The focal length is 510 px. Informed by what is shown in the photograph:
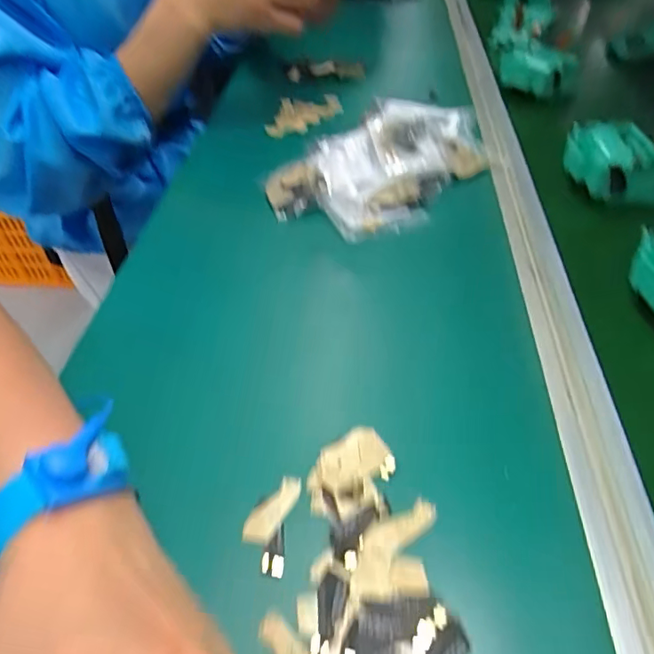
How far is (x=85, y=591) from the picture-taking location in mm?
169

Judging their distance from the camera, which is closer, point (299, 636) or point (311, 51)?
point (299, 636)

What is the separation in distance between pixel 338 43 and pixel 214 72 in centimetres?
31.3

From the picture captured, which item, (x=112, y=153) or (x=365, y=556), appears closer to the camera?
(x=365, y=556)

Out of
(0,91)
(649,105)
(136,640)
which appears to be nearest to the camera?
(136,640)

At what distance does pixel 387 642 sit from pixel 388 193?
34.7cm

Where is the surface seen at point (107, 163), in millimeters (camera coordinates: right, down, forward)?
(-230, -171, 538)

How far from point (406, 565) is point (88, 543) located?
0.14 m

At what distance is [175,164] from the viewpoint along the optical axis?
0.73 meters

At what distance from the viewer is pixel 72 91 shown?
51.7 centimetres

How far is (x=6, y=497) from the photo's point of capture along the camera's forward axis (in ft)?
0.66

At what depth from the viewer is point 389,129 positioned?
55.6 centimetres

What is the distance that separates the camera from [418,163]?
0.47 m

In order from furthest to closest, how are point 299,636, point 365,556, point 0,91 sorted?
point 0,91 → point 365,556 → point 299,636

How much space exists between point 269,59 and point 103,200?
0.33 meters

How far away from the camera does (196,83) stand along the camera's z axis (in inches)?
38.04

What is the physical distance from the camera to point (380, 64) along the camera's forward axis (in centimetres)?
74.8

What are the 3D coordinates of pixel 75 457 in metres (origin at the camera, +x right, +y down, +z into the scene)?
(-0.101, 0.052, 0.207)

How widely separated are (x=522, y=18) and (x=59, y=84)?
58.6 cm

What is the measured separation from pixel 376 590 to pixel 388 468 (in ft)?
0.21

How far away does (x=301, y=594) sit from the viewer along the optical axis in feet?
0.77

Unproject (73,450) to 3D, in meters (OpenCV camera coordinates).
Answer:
(-0.102, 0.050, 0.207)
